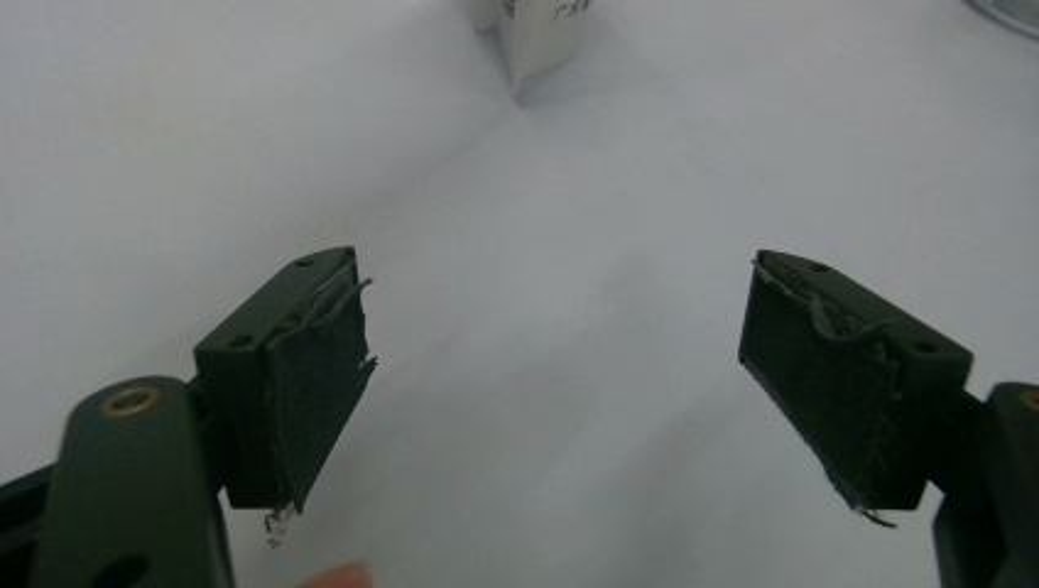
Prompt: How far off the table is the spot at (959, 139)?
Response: 0.0 cm.

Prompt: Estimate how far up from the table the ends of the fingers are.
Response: 3.1 cm.

